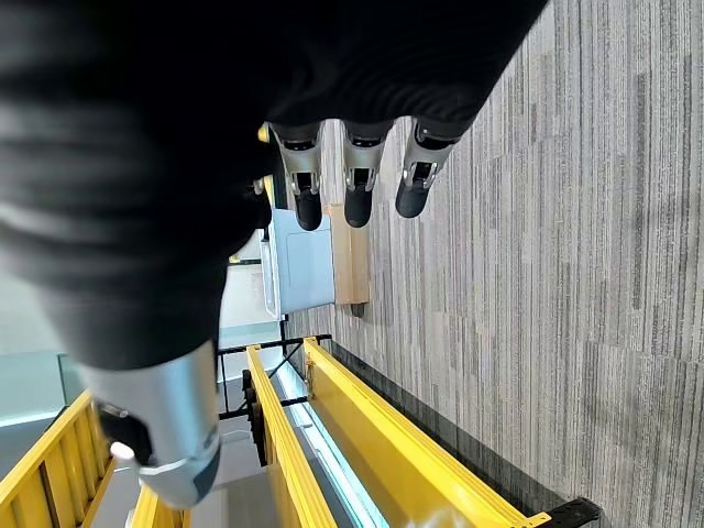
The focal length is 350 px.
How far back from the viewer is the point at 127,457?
0.072 meters

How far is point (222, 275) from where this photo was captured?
0.214 ft

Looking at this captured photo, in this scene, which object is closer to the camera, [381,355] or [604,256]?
[604,256]

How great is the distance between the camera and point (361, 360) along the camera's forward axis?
158.8 centimetres

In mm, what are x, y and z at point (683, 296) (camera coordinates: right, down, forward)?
(490, 22, 486)

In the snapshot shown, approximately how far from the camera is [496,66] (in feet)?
0.223

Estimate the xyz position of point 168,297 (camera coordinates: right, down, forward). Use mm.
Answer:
(-27, 3, 57)

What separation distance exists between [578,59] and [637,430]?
0.612 metres

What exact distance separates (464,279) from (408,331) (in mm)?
336

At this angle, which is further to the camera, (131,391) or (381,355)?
(381,355)

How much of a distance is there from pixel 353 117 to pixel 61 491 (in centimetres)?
137.6

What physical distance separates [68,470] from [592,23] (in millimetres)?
1668

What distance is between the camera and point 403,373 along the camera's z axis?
1.231m

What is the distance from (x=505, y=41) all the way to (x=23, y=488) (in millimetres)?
1221

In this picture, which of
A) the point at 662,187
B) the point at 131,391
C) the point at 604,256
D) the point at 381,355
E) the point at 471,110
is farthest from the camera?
the point at 381,355

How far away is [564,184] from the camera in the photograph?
622mm

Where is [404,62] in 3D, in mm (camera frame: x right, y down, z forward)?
(12, -39, 62)

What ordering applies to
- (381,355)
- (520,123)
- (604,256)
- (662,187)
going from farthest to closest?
(381,355) → (520,123) → (604,256) → (662,187)

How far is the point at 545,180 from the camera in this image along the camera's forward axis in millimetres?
656

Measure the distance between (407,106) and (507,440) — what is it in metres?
0.926

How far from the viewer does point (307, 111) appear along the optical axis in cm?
7.4

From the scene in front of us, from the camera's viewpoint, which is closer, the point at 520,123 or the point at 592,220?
the point at 592,220

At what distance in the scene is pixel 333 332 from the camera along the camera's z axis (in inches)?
75.30
